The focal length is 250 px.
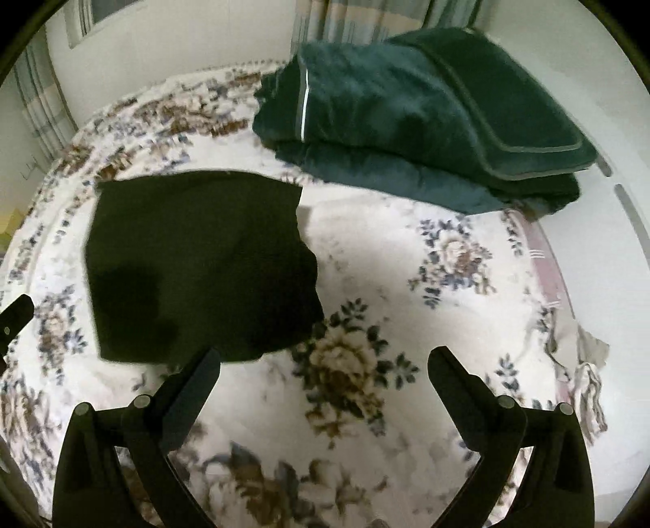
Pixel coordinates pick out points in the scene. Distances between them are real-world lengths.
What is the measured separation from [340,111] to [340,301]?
328mm

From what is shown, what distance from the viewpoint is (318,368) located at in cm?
31.1

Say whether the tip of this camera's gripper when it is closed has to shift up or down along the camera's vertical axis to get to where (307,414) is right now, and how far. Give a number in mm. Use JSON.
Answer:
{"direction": "down", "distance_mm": 142}

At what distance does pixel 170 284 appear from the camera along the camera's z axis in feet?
0.747

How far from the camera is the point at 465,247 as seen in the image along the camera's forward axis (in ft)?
1.431

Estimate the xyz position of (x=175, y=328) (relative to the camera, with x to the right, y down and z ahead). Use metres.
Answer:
(-0.152, 0.056, 0.221)

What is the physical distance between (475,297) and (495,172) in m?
0.254

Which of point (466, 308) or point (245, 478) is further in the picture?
point (466, 308)

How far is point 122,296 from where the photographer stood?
0.213 meters

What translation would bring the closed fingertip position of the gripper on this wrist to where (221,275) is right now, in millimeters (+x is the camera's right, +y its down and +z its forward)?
(-106, -35, 116)

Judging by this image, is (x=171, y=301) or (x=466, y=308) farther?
(x=466, y=308)

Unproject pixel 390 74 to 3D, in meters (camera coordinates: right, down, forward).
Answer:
(0.135, -0.401, 0.369)

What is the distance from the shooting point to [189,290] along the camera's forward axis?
0.756ft

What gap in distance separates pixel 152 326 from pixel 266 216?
7.06 inches

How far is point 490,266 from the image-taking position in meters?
0.427

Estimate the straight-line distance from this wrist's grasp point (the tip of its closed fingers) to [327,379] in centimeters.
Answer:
20.4

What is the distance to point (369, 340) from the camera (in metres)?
0.338

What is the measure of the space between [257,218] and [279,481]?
33.1 cm

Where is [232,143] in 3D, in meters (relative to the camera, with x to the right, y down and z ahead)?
(-0.201, -0.290, 0.472)

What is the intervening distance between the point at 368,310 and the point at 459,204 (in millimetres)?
310

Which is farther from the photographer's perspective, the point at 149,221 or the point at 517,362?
the point at 517,362

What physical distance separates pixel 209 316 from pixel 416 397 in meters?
0.293

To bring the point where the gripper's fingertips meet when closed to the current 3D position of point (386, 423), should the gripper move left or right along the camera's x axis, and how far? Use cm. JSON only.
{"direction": "right", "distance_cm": 8.6}

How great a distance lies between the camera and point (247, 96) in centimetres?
57.3

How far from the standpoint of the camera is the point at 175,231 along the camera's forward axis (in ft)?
0.793
